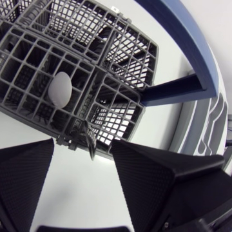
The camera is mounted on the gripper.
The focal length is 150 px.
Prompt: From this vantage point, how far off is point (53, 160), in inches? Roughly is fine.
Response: 9

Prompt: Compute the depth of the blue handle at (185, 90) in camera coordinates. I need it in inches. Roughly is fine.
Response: 4

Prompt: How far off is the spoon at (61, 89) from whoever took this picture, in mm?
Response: 97

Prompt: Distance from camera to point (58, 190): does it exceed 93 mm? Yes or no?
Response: yes

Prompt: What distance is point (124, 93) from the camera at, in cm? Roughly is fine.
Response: 15

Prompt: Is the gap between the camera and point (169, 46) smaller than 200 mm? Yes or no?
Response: no

